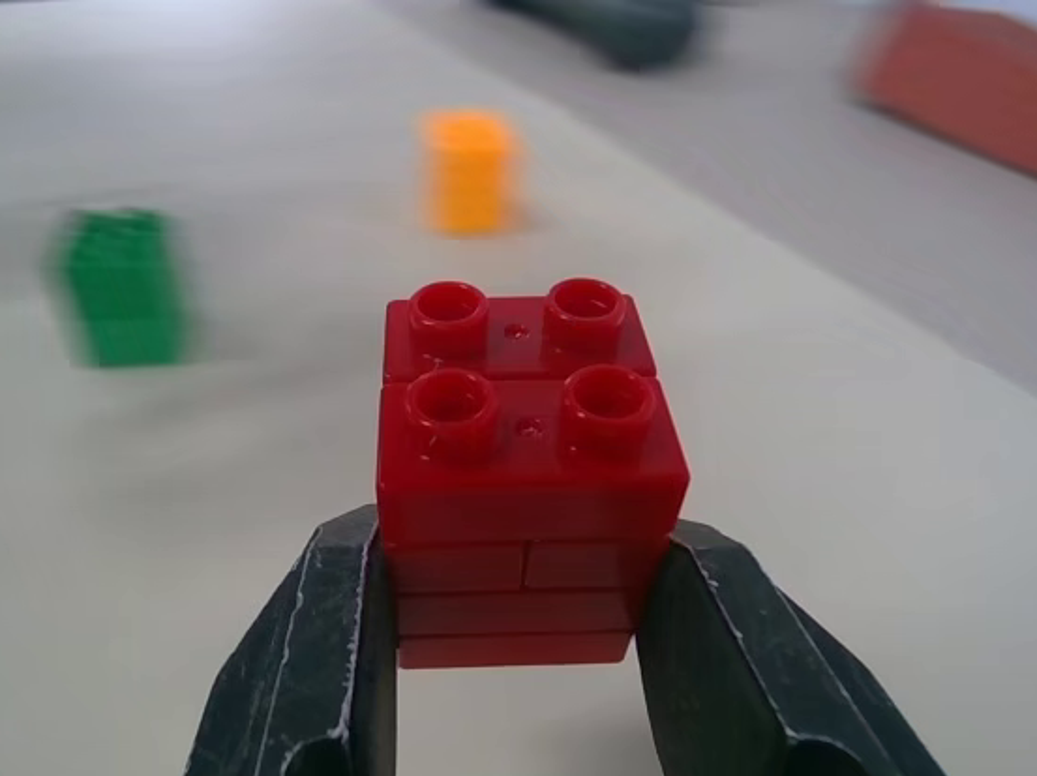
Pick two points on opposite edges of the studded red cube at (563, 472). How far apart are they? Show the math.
Physical size ≈ 3.1 cm
Opposite edges: (377, 477), (686, 469)
Apparent size = sqrt((686 - 377)^2 + (477 - 469)^2) = 309 px
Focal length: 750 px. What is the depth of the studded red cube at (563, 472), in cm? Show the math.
Depth = focal length * physical size / apparent size = 750 * 3.1 / 309 = 7.5 cm
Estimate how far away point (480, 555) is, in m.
0.08
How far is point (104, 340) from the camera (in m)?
0.23
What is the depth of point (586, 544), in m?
0.08
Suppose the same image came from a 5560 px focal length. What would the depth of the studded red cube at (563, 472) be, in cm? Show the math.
Depth = focal length * physical size / apparent size = 5560 * 3.1 / 309 = 55.8 cm
